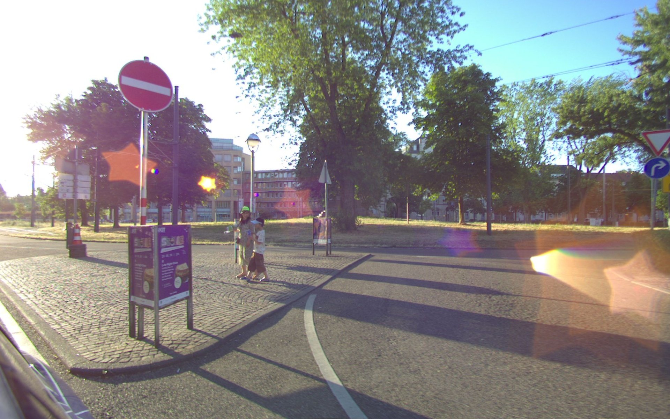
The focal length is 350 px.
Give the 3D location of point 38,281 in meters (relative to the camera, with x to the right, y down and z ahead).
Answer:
(-6.52, 1.58, 7.78)

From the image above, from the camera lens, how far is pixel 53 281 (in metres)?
7.69

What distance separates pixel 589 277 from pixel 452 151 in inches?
850

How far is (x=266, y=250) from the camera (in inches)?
290

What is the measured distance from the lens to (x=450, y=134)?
29.4m

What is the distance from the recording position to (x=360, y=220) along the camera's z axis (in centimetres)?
2466

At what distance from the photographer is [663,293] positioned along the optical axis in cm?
624

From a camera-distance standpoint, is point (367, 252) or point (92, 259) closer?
point (92, 259)

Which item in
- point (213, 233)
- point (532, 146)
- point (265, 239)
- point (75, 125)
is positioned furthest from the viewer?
point (532, 146)

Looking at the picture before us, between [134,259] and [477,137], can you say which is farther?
[477,137]

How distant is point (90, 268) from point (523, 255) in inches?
564

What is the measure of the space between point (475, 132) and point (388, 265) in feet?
73.8

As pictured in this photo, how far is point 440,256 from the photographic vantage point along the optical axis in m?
12.5

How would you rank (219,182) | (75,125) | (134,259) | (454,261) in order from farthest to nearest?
(219,182) > (75,125) > (134,259) > (454,261)

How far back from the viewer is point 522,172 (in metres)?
30.1

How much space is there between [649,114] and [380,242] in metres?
32.1

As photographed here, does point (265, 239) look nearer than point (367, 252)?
Yes

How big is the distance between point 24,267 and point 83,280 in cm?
401

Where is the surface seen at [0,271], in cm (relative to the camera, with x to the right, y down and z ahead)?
(-910, 169, 961)

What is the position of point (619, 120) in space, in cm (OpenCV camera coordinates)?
(2536, -746, 3044)

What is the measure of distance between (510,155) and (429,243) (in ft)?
44.9

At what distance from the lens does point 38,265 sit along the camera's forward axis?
1036 centimetres

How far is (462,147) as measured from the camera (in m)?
29.1
